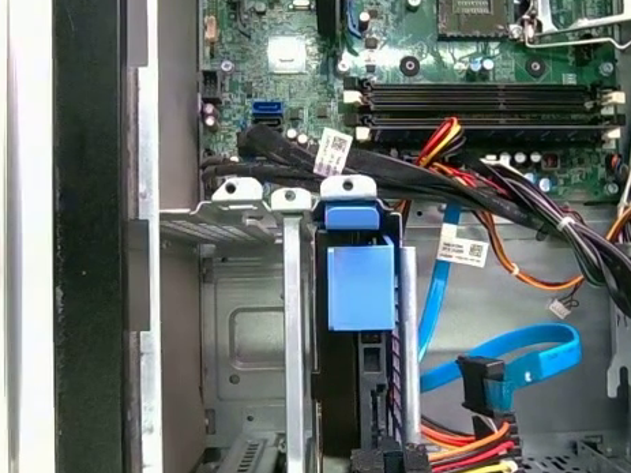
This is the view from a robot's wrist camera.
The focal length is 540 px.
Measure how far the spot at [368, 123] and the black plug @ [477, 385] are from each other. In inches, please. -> roughly 6.2 in
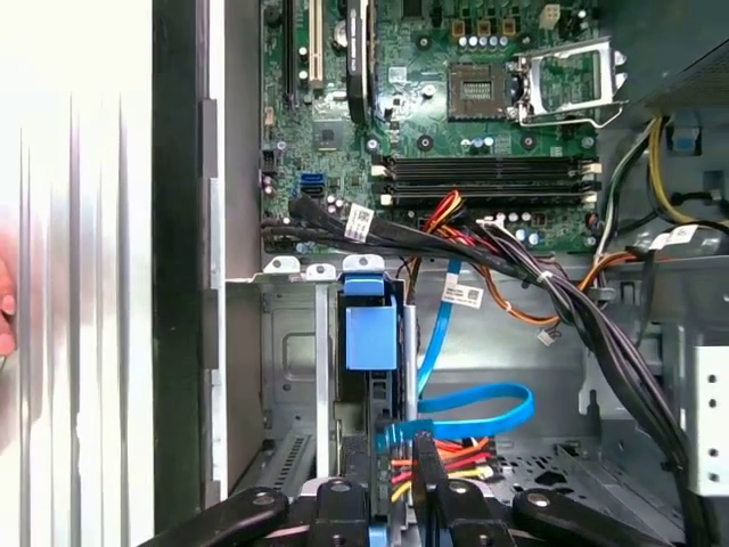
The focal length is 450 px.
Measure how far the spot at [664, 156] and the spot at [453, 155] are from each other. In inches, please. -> roughly 6.3 in
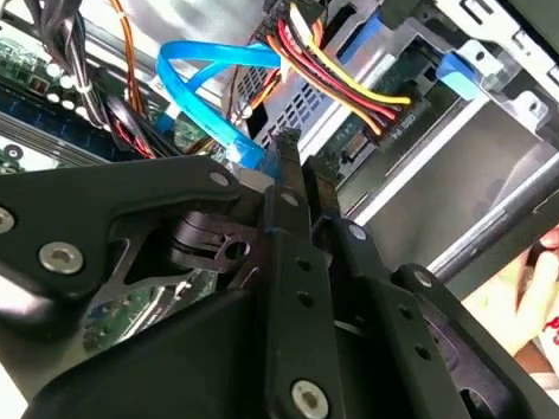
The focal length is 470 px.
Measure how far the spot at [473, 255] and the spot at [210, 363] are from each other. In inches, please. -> roughly 6.7 in
